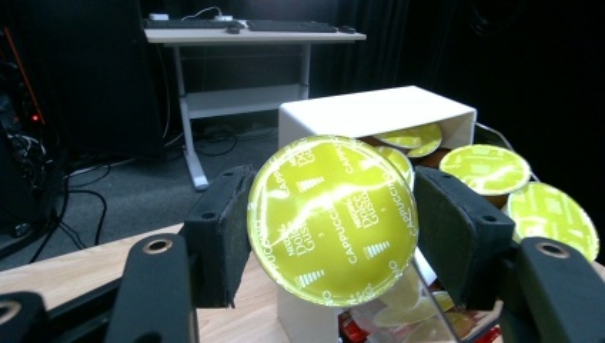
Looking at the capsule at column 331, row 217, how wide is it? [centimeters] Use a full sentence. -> From the image, the width of the capsule at column 331, row 217 is estimated at 4.8 cm.
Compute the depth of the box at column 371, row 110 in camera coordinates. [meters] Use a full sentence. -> The range from the camera to the box at column 371, row 110 is 0.221 m.
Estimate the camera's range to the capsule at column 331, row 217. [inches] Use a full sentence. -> From the viewpoint of this photo, the capsule at column 331, row 217 is 3.3 in away.
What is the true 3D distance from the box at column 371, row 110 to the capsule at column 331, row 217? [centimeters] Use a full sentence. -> The straight-line distance between the box at column 371, row 110 and the capsule at column 331, row 217 is 15.4 cm.
